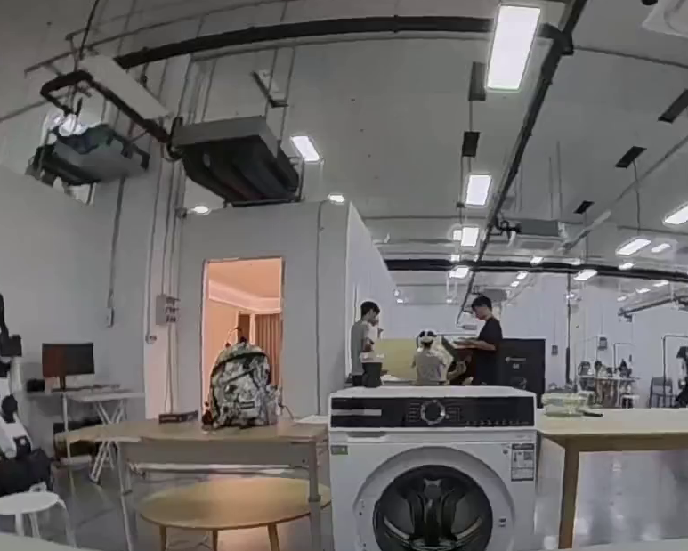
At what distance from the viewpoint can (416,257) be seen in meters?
8.680

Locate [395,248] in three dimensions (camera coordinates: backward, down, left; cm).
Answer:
(-903.3, -47.8, -89.3)

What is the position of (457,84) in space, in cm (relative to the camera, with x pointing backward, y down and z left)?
(-739.7, -297.0, -154.5)

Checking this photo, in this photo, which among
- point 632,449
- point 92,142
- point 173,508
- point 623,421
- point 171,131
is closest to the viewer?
point 632,449

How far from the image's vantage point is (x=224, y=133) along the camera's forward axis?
553.2cm

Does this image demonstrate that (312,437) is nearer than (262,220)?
Yes

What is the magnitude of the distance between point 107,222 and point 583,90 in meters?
6.851

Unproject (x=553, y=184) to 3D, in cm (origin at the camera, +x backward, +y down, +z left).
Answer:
(-911.7, -188.2, -383.2)

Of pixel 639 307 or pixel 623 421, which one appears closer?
pixel 623 421

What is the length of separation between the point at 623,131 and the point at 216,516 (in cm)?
879.4

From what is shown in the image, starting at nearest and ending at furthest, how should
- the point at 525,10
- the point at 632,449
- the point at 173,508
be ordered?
the point at 632,449, the point at 173,508, the point at 525,10

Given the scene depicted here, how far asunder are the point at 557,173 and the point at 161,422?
8795mm

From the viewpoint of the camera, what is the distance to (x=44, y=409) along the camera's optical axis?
16.493 ft

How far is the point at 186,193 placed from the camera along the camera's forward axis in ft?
23.593

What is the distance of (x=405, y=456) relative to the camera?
4.317 ft

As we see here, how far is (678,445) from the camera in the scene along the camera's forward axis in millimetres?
1179

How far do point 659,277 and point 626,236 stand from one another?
4.180 ft

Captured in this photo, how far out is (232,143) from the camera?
18.313 ft

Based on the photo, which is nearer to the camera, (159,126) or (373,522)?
(373,522)

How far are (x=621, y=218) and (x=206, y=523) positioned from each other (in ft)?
27.819

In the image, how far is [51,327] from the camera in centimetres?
541.2

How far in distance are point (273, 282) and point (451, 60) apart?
3925mm

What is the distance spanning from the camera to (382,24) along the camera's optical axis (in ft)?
13.161
